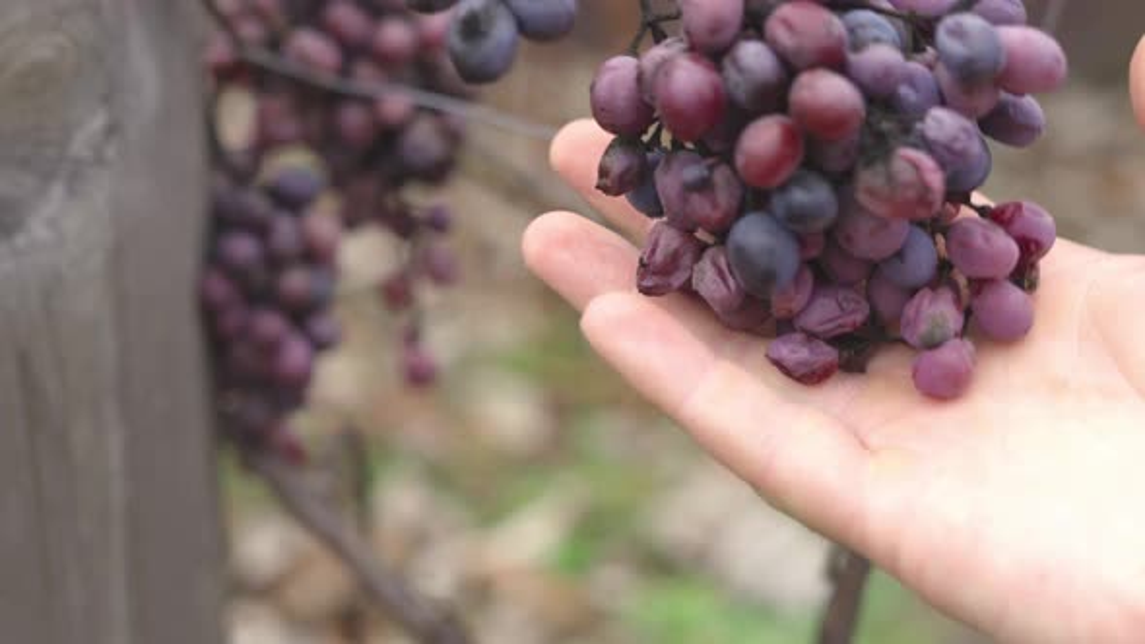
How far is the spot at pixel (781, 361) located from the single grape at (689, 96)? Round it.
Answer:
3 inches.
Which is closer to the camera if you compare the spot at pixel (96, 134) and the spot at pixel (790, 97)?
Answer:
The spot at pixel (790, 97).
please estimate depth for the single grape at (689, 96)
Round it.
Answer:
17 inches.
